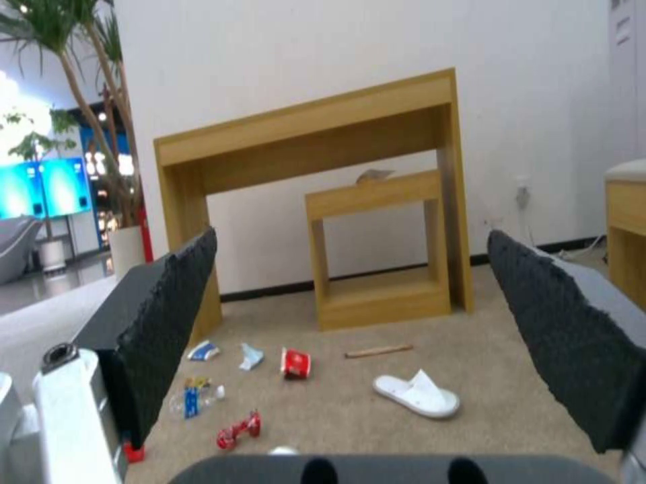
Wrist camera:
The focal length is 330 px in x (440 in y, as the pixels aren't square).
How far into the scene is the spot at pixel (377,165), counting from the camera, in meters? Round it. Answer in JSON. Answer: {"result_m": 2.01}
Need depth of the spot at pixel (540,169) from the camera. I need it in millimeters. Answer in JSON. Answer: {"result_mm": 1891}
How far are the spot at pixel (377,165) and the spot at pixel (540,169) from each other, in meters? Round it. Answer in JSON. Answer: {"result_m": 0.95}
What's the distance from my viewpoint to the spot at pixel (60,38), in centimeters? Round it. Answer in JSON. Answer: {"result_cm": 227}
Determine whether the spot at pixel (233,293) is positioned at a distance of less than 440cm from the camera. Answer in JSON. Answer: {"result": true}
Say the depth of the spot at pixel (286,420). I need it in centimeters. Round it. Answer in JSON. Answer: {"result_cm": 95}
